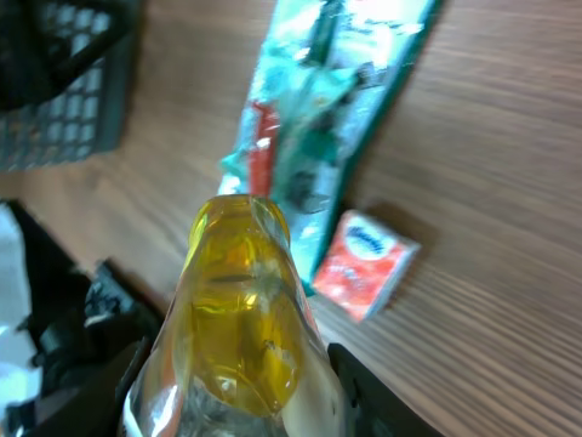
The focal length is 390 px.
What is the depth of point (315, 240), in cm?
33.2
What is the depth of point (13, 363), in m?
0.379
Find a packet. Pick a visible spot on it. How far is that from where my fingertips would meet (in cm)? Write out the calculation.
Where the fingertips would meet: pixel (236, 362), depth ≈ 9.5 cm
Packet: pixel (369, 256), depth ≈ 28.6 cm
Ahead = object depth − fingertip depth = 28.6 − 9.5 = 19.1 cm
Right of the fingertips ≈ 9.6 cm
Down from the fingertips ≈ -0.7 cm
Total distance = √(ahead² + right² + down²) = √(19.1² + 9.6² + (-0.7)²) = 21.4 cm
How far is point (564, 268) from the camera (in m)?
0.232
